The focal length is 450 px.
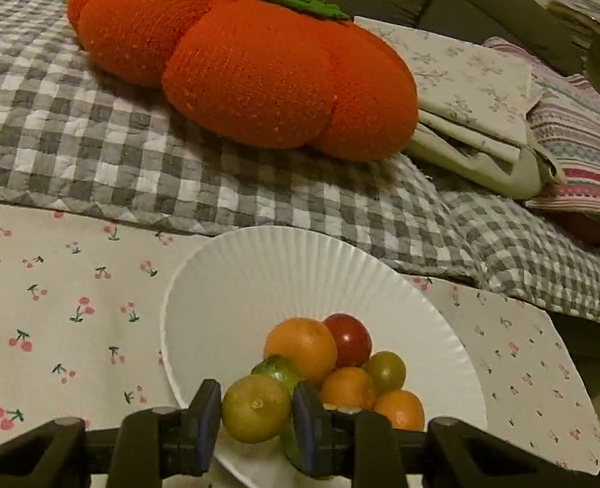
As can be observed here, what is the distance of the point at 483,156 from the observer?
1.849ft

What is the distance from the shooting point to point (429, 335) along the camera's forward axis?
0.311m

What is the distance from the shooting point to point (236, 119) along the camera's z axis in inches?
12.17

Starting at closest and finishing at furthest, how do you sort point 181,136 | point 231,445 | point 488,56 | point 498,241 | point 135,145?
point 231,445 < point 135,145 < point 181,136 < point 498,241 < point 488,56

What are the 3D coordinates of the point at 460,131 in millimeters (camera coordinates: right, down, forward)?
(217, -154, 562)

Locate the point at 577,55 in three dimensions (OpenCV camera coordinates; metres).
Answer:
(0.786, -0.542, 0.987)

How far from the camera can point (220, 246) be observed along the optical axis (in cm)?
27.3

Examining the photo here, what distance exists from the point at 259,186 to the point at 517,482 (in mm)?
309

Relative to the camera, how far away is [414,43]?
655mm

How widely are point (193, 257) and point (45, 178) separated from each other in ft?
0.419

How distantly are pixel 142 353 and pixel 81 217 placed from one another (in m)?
0.116

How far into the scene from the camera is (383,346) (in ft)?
1.005

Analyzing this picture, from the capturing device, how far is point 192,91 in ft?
0.955

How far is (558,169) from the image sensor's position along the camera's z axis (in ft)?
1.810

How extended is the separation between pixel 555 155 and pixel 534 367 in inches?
14.55

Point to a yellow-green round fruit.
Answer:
[255,408]

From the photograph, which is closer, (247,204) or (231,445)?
(231,445)

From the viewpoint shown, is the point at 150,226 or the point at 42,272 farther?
the point at 150,226
